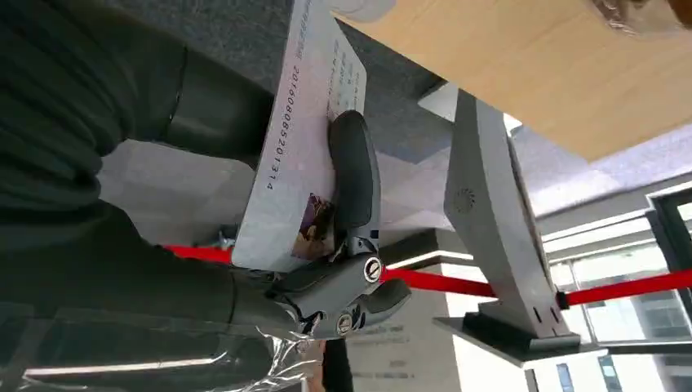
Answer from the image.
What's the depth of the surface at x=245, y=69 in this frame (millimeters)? approx. 1357 millimeters
